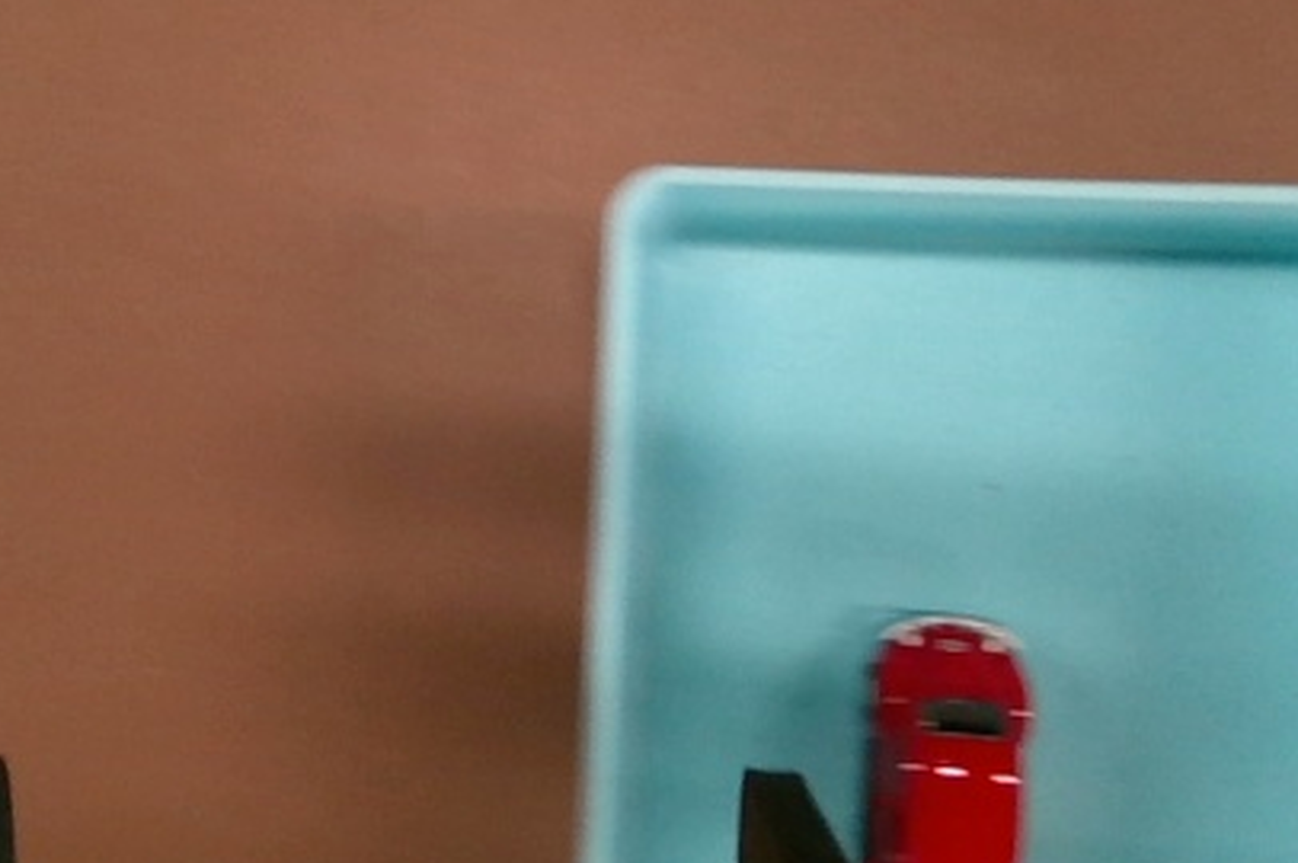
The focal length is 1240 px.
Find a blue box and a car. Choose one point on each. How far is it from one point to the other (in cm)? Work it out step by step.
Blue box: pixel (1158, 426), depth ≈ 37.8 cm
Car: pixel (954, 714), depth ≈ 35.8 cm
Gap in the image plane ≈ 10.9 cm
Depth gap = 37.8 - 35.8 = 2.0 cm
Total distance = √(gap in the image plane² + depth gap²) = √(10.9² + 2.0²) = 11.1 cm
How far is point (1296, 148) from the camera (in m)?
0.369
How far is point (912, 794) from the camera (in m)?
0.353
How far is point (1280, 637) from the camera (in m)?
0.376
